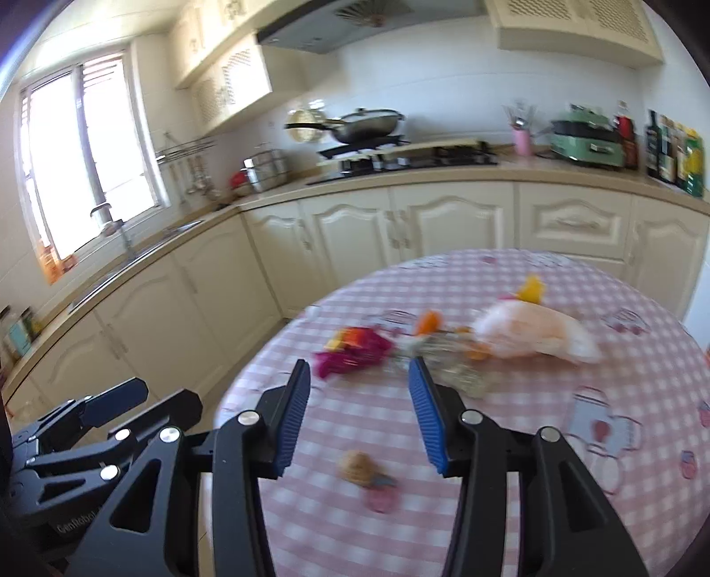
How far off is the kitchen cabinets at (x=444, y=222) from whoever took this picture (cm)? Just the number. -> 82
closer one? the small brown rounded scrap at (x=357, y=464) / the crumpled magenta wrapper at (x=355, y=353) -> small brown rounded scrap
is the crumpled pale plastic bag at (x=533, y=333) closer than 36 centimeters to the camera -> Yes
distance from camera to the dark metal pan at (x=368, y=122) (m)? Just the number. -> 0.95
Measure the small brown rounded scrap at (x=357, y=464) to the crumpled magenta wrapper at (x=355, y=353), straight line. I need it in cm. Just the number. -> 11
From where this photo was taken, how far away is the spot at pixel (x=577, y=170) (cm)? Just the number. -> 53
